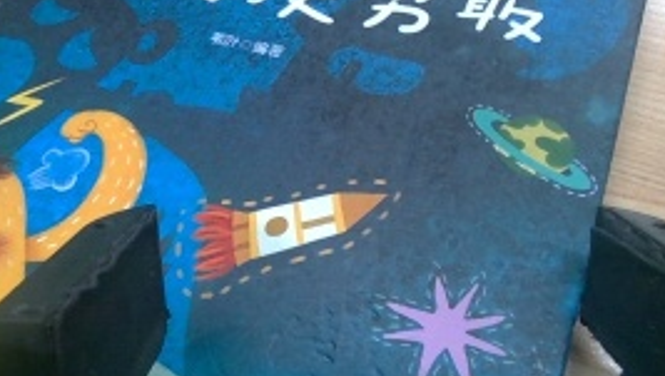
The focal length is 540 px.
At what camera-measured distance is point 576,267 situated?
102 mm

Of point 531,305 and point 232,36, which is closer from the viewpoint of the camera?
point 531,305

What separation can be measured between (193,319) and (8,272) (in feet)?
0.155

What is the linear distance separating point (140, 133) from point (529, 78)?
0.318 ft

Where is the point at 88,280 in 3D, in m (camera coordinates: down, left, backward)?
(0.012, 0.032, -0.069)

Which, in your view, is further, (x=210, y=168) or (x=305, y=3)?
(x=305, y=3)

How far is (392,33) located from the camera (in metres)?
0.144

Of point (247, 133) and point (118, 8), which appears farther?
point (118, 8)

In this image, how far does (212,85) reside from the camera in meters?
0.143

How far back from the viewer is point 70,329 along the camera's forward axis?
0.064 m

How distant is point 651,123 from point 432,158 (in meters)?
0.056

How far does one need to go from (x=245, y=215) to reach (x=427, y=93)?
0.053 metres

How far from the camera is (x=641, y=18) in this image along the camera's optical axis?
0.137 metres

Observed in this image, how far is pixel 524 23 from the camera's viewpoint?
0.460ft

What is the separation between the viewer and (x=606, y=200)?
0.403ft

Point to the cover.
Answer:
(322,105)

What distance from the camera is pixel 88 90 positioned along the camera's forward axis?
0.485ft

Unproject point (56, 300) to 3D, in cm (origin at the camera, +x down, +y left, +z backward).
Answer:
(1.4, 3.3, -6.4)
